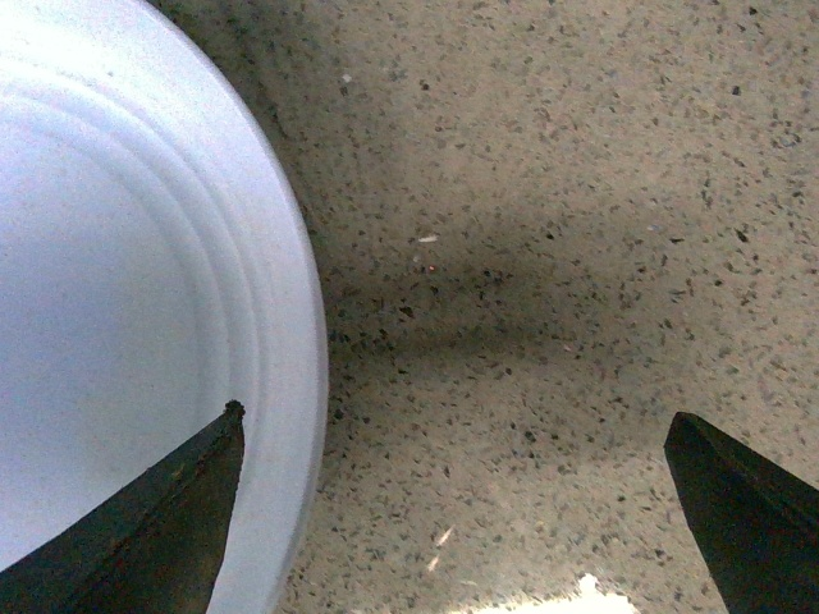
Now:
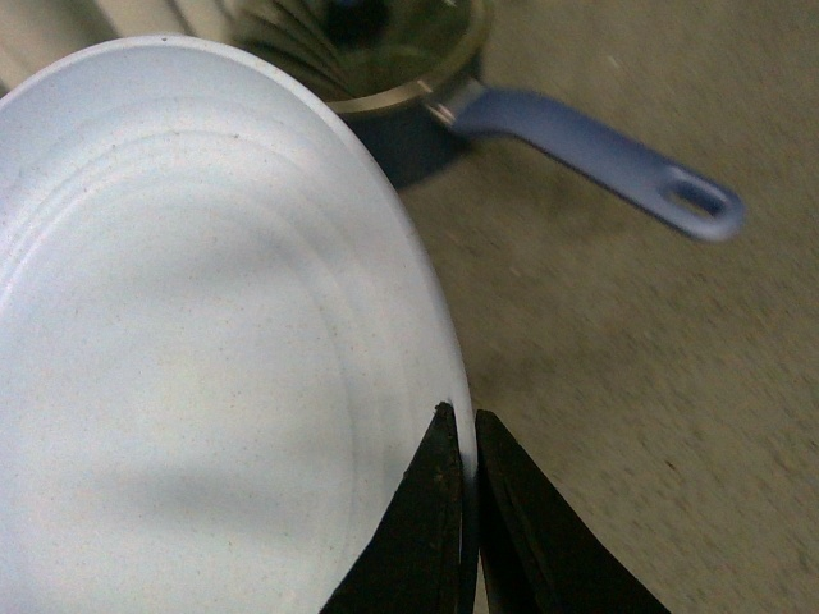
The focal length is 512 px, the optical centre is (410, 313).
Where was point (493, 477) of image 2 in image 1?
on the gripper
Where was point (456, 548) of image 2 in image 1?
on the gripper
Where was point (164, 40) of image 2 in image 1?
out of view
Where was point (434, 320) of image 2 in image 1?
moved
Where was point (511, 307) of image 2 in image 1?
out of view
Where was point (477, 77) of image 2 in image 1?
out of view
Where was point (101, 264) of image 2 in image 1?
out of view
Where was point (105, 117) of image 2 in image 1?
out of view
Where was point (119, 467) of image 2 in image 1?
out of view
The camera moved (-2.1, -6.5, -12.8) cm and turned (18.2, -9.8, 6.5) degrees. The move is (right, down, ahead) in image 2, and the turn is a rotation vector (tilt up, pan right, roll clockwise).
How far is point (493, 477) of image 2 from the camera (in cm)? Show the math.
Match in image 1: it moves with the camera, so can't triangulate
Depth by eye ≈ 7.9 cm
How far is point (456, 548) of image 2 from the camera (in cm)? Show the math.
Match in image 1: it moves with the camera, so can't triangulate
Depth by eye ≈ 6.8 cm
